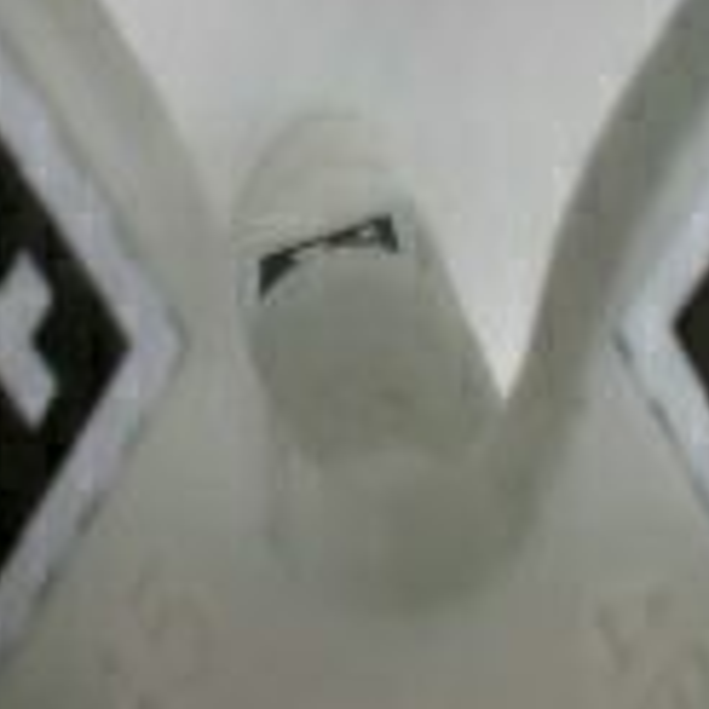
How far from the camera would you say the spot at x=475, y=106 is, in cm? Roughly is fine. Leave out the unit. 17
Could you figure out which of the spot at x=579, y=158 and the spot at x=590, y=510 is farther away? spot at x=579, y=158
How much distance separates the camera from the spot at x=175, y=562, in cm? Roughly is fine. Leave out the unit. 6
